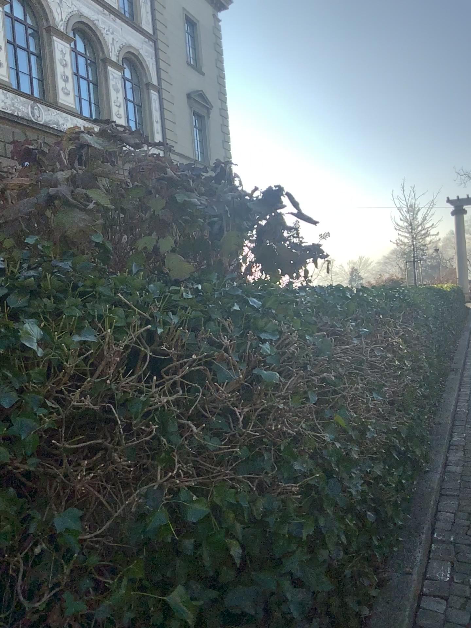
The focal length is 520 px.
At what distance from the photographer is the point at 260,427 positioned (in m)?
1.75

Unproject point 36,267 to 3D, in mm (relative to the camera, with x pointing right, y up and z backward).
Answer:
(-596, 120, -1569)

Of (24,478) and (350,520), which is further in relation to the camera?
(350,520)

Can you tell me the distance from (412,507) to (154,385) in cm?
255

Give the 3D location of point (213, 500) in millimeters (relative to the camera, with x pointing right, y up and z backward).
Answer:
(-55, -507, -1364)

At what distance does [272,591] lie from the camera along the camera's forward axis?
1.47 m

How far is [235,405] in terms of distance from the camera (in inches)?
68.0

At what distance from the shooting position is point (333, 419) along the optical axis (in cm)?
199

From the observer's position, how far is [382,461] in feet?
8.81

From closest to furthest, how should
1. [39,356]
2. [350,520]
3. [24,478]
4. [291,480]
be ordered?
[39,356] < [24,478] < [291,480] < [350,520]

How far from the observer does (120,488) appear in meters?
1.51

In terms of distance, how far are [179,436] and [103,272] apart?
0.64 meters

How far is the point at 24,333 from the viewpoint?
1.28 meters

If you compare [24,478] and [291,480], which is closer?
[24,478]

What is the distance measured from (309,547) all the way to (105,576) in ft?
2.11

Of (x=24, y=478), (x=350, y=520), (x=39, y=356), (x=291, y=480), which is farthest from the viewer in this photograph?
(x=350, y=520)

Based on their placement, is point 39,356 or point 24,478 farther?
point 24,478

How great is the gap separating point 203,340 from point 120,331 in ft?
0.95

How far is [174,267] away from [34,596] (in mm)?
1156

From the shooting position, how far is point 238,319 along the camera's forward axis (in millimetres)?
1845

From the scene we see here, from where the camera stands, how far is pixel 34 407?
1.18m

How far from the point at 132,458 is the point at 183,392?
35 cm

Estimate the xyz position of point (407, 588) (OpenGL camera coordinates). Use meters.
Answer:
(0.85, -1.38, -2.55)
